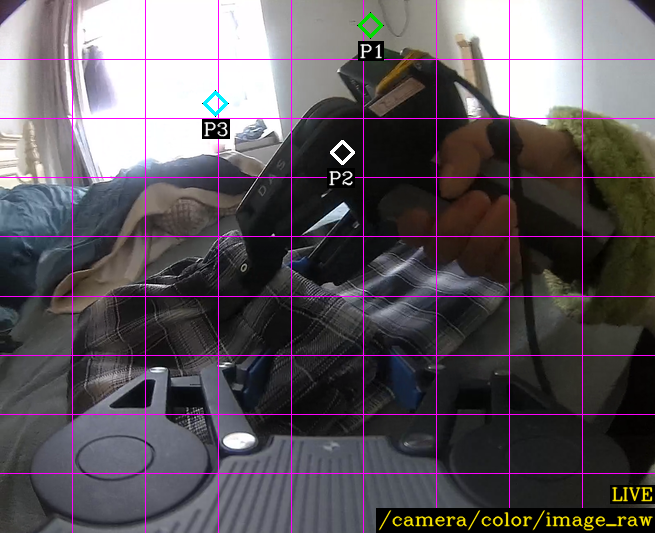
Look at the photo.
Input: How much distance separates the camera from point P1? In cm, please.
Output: 208 cm
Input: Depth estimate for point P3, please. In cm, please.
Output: 237 cm
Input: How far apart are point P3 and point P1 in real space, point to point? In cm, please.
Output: 163 cm
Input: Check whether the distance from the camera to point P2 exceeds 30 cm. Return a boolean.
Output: false
